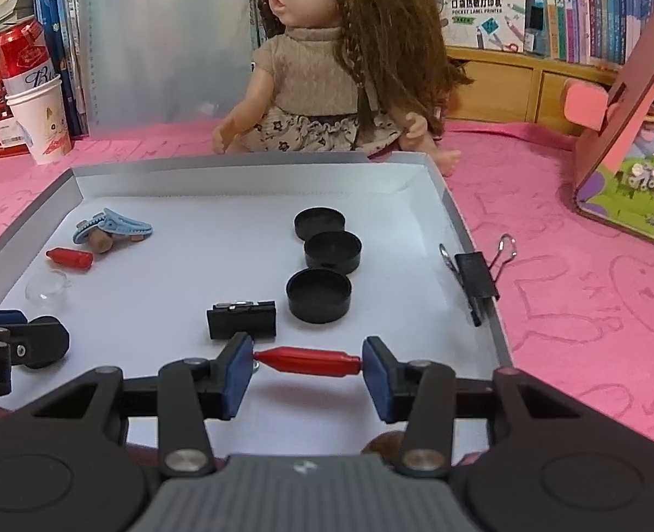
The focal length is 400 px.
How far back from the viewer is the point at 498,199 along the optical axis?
306 millimetres

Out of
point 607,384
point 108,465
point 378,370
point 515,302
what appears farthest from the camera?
point 515,302

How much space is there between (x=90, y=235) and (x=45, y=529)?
25.5cm

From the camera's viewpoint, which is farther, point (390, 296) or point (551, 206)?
point (551, 206)

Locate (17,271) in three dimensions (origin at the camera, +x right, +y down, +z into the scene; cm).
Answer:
(-22.2, 0.7, 23.1)

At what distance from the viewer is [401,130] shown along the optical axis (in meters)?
0.34

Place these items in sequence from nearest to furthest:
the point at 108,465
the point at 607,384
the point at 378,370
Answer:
the point at 108,465 < the point at 378,370 < the point at 607,384

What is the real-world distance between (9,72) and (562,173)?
603 mm

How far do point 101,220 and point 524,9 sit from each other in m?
0.46

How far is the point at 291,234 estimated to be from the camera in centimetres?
26.7

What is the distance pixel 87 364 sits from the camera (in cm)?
18.3

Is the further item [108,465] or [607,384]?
[607,384]

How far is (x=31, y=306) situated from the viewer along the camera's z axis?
8.35 inches

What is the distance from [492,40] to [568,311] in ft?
1.04

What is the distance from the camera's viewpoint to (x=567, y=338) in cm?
19.6

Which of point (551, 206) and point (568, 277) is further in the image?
point (551, 206)

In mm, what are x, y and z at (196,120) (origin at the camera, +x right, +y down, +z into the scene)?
(-149, -166, 430)

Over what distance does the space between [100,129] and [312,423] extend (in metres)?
0.45

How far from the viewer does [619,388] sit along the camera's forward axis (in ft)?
0.55

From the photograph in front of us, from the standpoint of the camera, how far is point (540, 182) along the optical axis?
330 mm

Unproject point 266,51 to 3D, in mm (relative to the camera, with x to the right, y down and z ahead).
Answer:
(-52, -189, 322)

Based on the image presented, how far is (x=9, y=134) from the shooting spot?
16.91 inches
